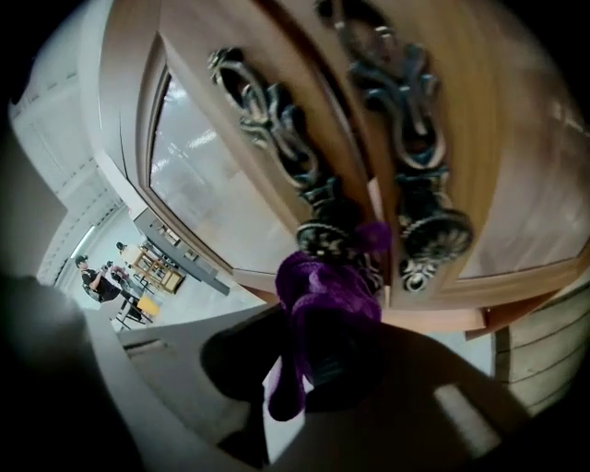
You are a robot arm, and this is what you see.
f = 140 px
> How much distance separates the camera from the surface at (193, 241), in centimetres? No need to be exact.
23 centimetres
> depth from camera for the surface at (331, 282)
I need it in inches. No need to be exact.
4 inches
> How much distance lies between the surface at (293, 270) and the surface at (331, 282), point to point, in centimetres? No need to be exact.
3 centimetres
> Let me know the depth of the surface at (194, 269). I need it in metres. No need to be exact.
0.77 metres
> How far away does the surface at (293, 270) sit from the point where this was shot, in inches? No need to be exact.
4 inches
